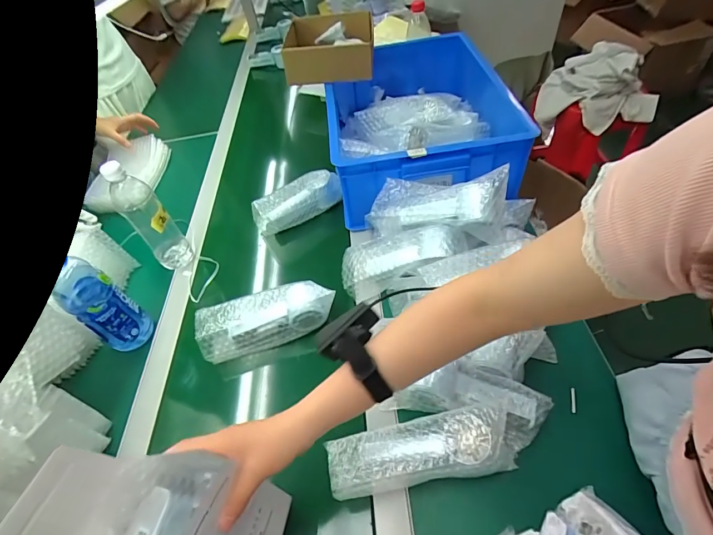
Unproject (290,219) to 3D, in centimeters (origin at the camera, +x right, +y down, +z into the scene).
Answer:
(-13.1, -9.5, 74.7)

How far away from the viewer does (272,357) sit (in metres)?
0.62

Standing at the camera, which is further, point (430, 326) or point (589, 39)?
point (589, 39)

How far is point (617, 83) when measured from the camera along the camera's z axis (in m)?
1.19

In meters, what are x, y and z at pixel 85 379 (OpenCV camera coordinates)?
(-0.447, 0.185, 0.618)

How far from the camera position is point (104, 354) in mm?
637

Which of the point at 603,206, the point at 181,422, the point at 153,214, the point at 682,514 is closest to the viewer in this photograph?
the point at 603,206

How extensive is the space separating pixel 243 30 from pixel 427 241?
4.595ft

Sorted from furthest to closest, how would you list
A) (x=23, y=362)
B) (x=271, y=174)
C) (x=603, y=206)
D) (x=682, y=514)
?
1. (x=271, y=174)
2. (x=23, y=362)
3. (x=682, y=514)
4. (x=603, y=206)

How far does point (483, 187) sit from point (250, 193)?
1.31 meters

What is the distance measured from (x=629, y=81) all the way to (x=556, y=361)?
43.78 inches

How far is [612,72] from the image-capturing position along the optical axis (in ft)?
3.90

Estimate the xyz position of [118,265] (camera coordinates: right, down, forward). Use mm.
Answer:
(-445, -4, 701)

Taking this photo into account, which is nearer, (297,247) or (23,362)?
(23,362)

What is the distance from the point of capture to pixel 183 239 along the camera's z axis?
0.73 m

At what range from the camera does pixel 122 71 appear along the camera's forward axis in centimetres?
113.8

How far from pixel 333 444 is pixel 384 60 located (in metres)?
0.89

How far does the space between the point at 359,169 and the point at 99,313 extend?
45.1 centimetres

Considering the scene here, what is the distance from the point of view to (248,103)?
4.560ft

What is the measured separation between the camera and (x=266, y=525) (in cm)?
38.3

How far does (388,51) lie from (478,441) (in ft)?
2.85

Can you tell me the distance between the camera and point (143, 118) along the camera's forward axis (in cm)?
92.0
